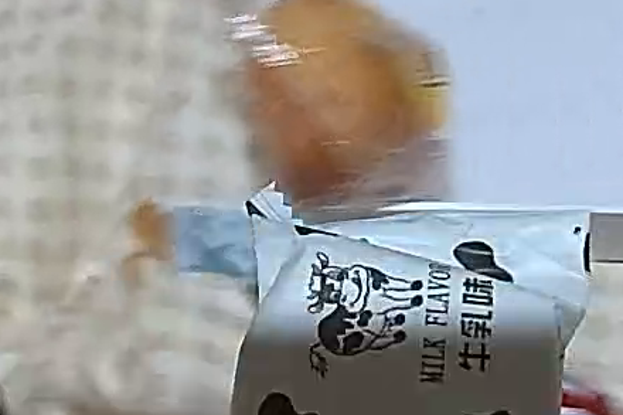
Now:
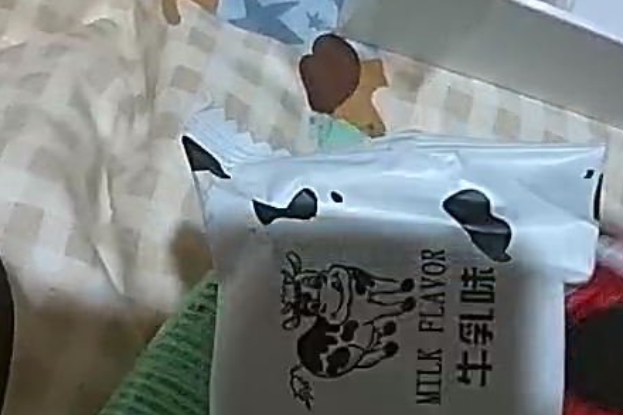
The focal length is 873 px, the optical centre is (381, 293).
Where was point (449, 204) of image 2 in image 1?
moved
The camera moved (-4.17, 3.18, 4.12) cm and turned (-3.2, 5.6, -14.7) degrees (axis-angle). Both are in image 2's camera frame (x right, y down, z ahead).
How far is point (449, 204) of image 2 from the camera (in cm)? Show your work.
Same point in image 1: it moved, so can't triangulate
Estimated depth ≈ 11.8 cm
